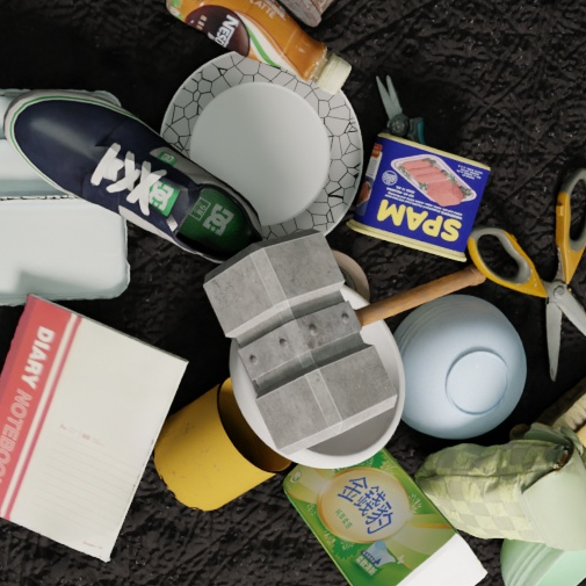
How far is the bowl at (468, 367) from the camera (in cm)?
106.1
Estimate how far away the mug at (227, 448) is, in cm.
98.4
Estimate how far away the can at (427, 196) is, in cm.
100.1
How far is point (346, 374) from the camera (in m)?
0.919
